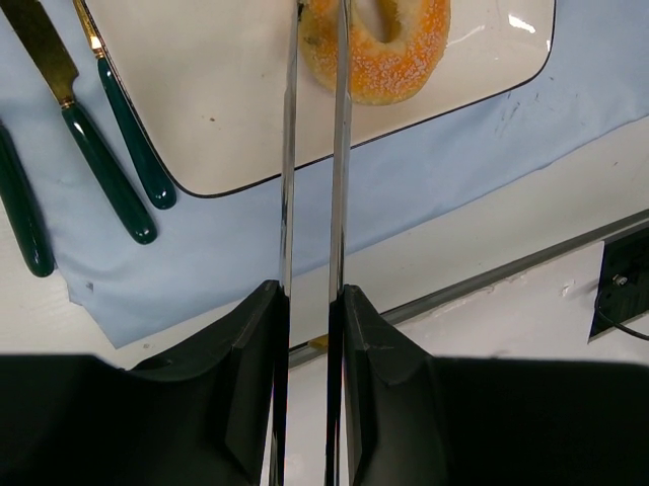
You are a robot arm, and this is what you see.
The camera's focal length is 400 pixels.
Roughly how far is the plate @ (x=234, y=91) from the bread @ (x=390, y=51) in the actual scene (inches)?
The Euclidean distance from the plate @ (x=234, y=91) to the bread @ (x=390, y=51) measures 3.3in.
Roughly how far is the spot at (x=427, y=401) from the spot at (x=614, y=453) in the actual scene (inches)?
The Euclidean distance from the spot at (x=427, y=401) to the spot at (x=614, y=453) measures 0.5in.
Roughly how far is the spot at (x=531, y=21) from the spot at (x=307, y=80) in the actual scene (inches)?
The Euclidean distance from the spot at (x=531, y=21) to the spot at (x=307, y=80) measures 5.8in.
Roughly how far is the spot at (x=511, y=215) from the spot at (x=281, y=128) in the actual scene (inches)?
The Euclidean distance from the spot at (x=511, y=215) to the spot at (x=281, y=128) measures 8.4in.
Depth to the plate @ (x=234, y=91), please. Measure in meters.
Measured from the camera, the plate @ (x=234, y=91) is 0.214m away.
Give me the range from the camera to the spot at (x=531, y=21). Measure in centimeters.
From the viewpoint of this photo, the spot at (x=531, y=21) is 24.5cm away.
